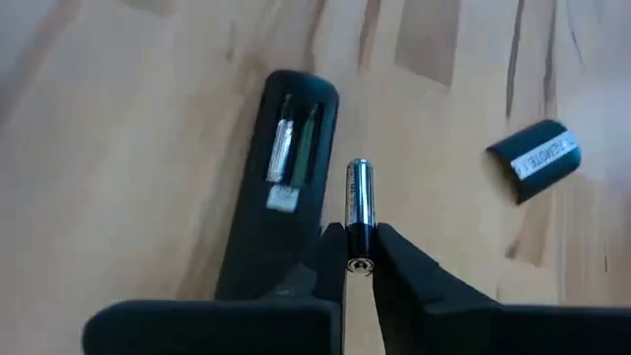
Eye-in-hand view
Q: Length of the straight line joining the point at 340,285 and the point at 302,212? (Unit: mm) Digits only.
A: 84
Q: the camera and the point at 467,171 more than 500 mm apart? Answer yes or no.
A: No.
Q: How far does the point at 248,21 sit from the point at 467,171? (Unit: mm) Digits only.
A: 159
